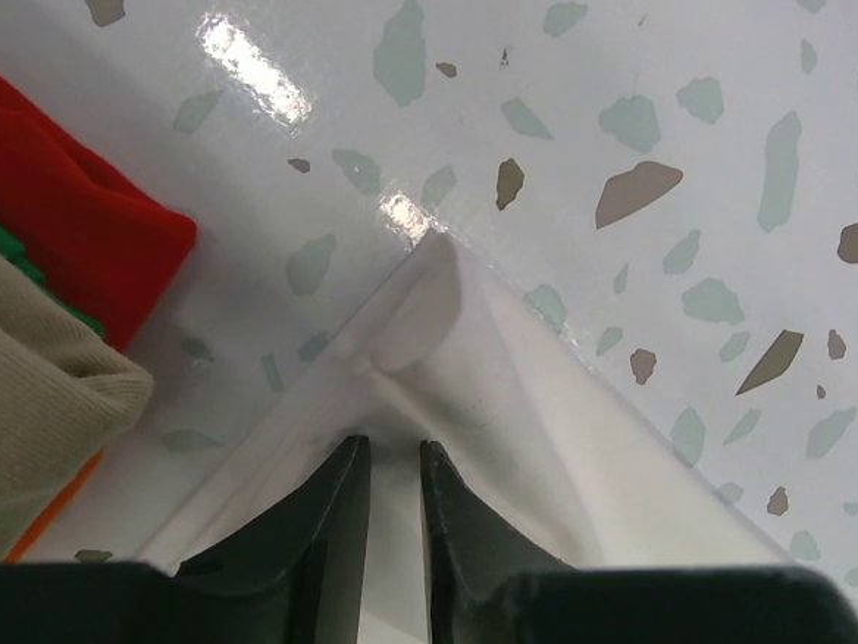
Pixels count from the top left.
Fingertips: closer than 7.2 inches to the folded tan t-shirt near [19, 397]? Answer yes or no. Yes
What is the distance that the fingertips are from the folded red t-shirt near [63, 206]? It measures 0.090 meters.
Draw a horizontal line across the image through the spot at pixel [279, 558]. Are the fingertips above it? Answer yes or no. Yes.
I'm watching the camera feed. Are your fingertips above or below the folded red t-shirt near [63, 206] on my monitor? The fingertips appear below the folded red t-shirt near [63, 206] in the image.
